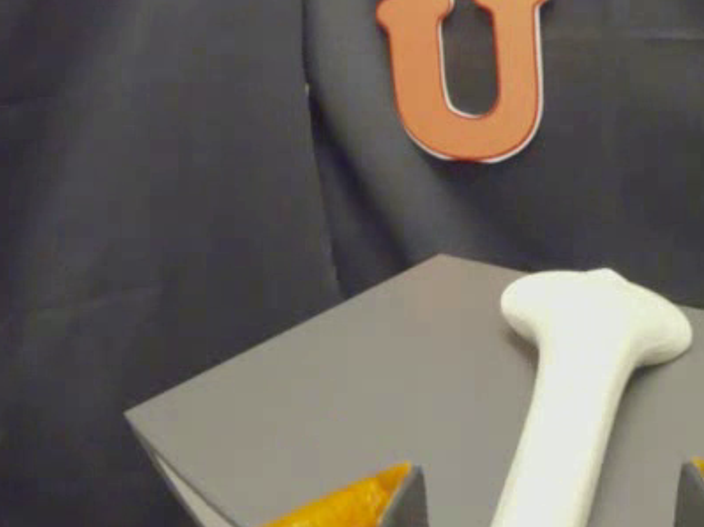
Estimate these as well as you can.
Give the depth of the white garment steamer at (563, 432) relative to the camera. 20.3 centimeters
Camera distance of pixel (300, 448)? 28.0 centimeters
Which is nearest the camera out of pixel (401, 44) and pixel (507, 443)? Pixel (507, 443)
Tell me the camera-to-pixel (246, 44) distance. 85.2 centimeters
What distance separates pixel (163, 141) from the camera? 80.4 centimeters
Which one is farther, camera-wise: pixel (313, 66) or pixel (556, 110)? Pixel (313, 66)
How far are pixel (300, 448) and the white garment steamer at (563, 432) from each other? 13.8 centimeters
